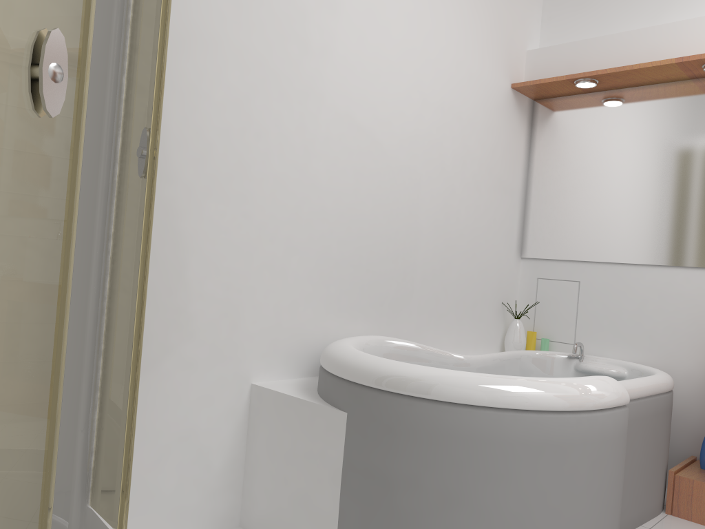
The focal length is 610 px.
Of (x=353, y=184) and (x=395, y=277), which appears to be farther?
(x=395, y=277)

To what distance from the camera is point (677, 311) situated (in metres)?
2.88

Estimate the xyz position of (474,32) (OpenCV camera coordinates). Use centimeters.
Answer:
(59, -112, 295)

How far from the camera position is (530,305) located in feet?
11.1

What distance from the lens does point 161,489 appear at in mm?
1852

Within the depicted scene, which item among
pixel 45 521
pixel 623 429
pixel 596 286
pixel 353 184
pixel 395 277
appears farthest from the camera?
pixel 596 286

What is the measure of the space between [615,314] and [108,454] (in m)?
2.53

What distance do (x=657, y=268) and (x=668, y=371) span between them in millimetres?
488

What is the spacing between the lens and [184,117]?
1.84 m

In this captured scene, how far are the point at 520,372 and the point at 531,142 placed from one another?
1.31 metres

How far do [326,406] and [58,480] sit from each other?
2.42ft

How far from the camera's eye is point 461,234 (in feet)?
9.75

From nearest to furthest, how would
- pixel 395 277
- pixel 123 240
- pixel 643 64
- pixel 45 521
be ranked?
pixel 45 521 < pixel 123 240 < pixel 395 277 < pixel 643 64

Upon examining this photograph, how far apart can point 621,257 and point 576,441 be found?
5.56 ft

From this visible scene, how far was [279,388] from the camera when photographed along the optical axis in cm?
203

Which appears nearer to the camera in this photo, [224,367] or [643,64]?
[224,367]

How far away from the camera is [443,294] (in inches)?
114

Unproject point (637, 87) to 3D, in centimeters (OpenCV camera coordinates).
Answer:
(142, -89, 305)

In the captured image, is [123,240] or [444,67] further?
[444,67]

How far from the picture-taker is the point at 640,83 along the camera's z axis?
299 cm

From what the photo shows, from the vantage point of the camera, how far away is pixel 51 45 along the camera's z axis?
0.74m

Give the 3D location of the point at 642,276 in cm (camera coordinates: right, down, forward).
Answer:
(142, 6, 299)

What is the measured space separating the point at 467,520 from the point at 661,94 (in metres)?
2.37
